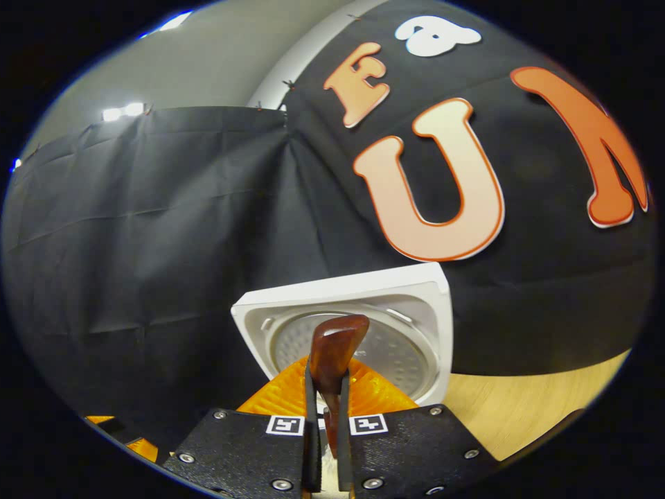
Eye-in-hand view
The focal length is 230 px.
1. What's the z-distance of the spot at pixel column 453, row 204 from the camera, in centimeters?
33 cm
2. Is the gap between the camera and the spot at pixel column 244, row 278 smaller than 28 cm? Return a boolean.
false
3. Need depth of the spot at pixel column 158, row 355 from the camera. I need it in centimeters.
47 cm
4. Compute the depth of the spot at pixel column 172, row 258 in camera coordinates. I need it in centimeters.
52 cm
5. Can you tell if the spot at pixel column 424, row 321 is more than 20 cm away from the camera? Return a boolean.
false
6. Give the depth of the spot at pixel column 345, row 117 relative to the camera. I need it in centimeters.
50 cm
